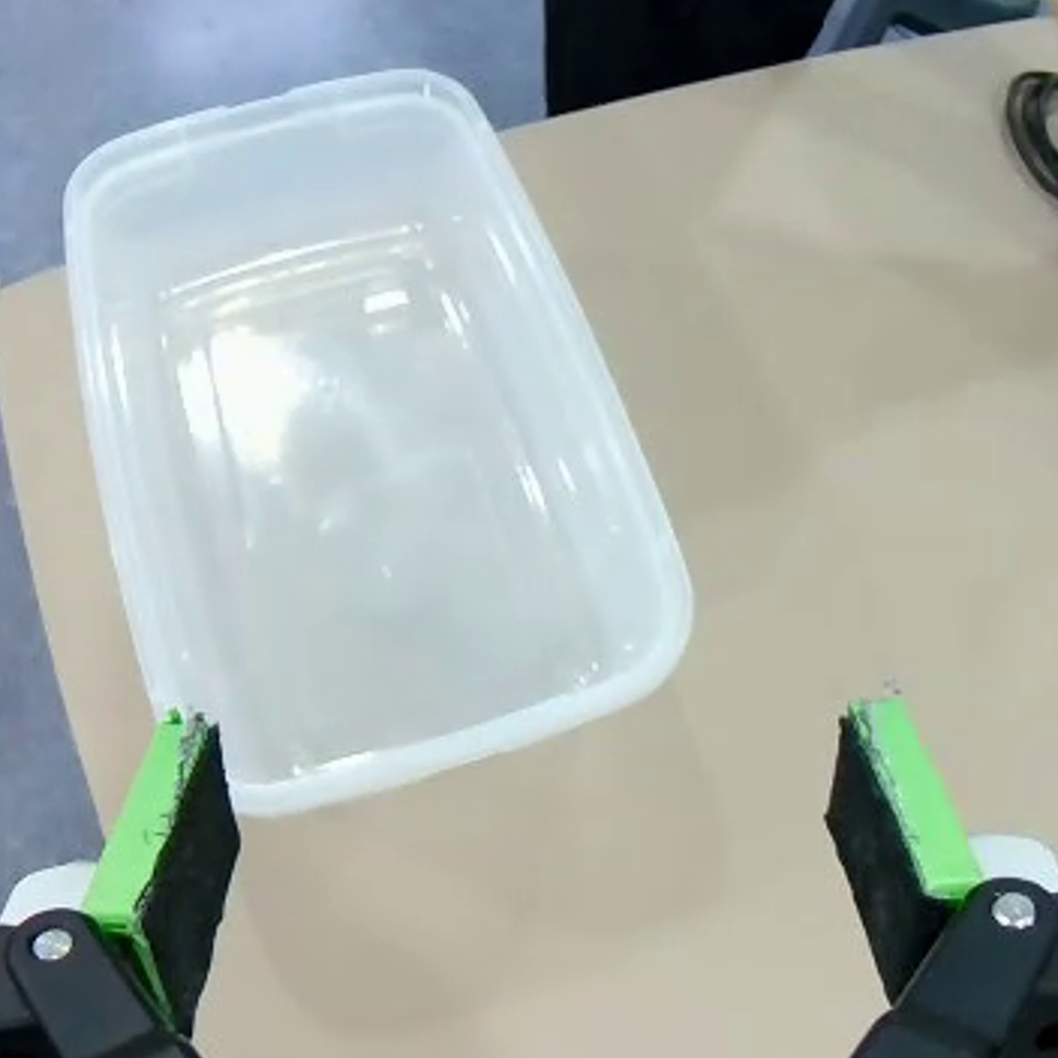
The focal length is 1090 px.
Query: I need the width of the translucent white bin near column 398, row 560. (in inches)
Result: around 8.3 in
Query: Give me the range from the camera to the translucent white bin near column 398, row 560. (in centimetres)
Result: around 52.8 cm
